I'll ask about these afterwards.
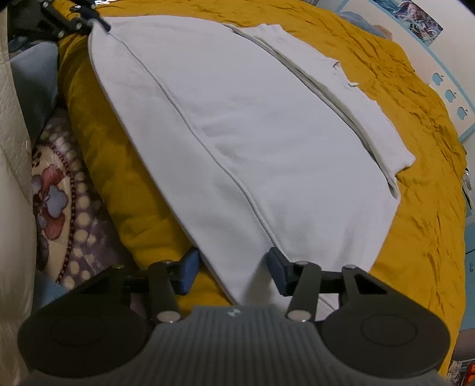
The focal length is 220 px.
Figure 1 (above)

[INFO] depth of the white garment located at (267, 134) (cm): 22.6
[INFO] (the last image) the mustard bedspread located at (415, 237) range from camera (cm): 27.5
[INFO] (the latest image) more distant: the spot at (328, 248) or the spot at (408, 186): spot at (408, 186)
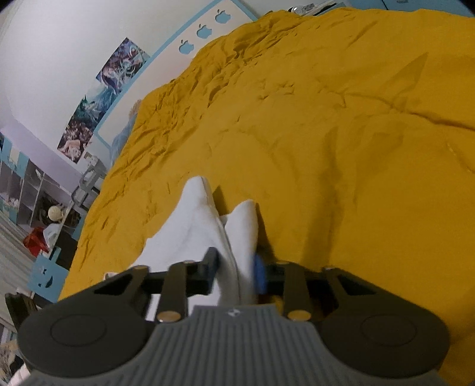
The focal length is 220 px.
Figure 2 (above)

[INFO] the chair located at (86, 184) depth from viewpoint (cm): 155.9
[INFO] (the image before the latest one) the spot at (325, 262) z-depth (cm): 17.8
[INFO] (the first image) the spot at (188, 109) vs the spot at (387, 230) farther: spot at (387, 230)
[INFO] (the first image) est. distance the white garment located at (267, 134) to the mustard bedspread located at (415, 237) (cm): 30.2
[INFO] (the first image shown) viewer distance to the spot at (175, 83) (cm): 20.1
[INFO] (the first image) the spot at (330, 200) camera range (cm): 21.9
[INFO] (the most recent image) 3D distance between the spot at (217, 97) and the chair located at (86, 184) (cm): 152.2
